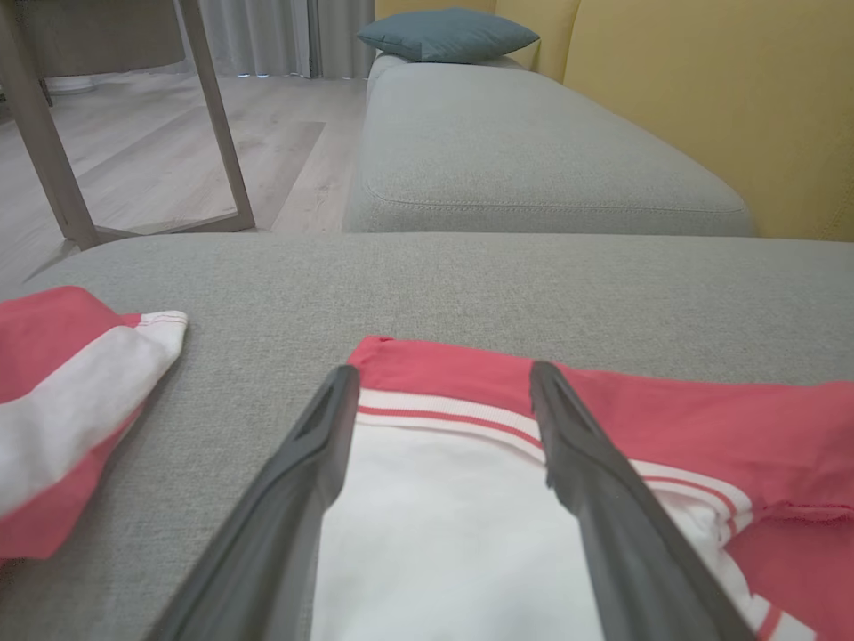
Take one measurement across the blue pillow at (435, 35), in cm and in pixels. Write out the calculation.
Real size: about 65.4 cm
Edges: (357, 35), (538, 35)
Size in the image = 538 - 357 = 181 px
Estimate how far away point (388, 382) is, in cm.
19.2
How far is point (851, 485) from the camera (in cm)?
15.4
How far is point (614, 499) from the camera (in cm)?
7.0
